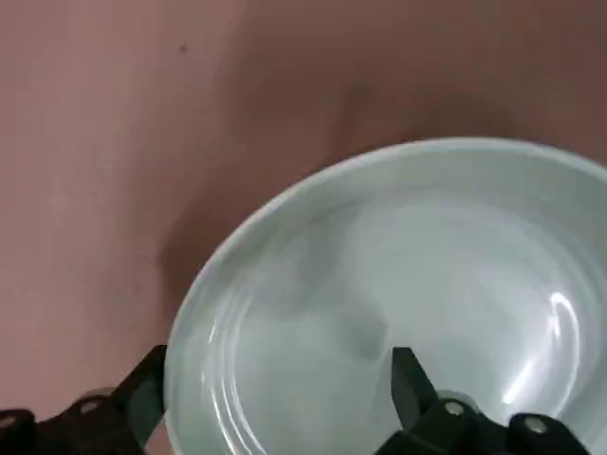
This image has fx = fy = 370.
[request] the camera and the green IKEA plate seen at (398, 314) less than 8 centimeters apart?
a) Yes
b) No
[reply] b
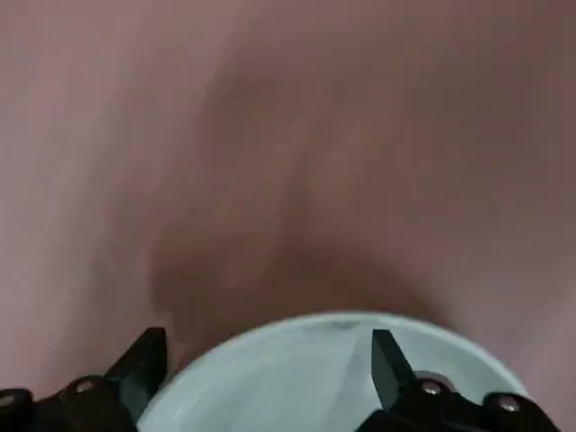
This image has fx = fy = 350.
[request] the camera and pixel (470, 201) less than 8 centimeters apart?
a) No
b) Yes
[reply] a
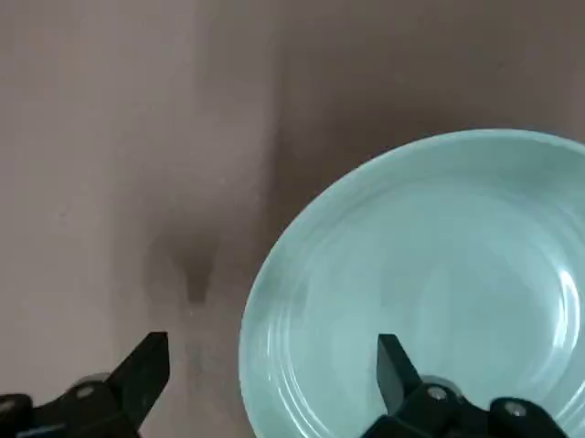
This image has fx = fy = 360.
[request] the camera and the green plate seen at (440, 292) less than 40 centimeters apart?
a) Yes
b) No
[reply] a
